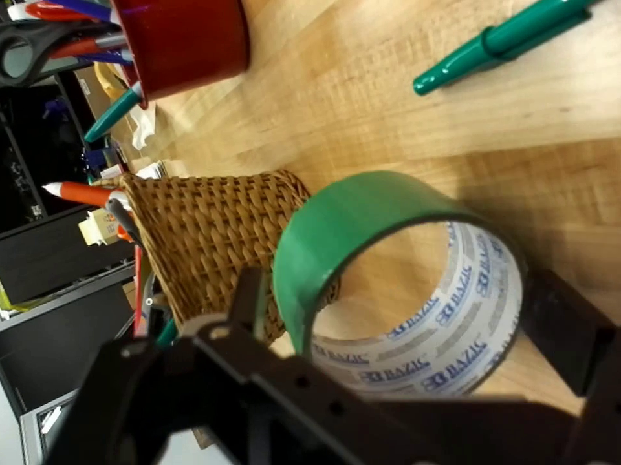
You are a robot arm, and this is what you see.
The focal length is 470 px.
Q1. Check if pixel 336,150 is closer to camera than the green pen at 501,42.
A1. Nope.

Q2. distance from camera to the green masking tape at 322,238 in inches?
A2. 6.0 inches.

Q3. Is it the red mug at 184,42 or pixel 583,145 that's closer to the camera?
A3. Pixel 583,145.

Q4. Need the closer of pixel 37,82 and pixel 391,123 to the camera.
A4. Pixel 391,123.

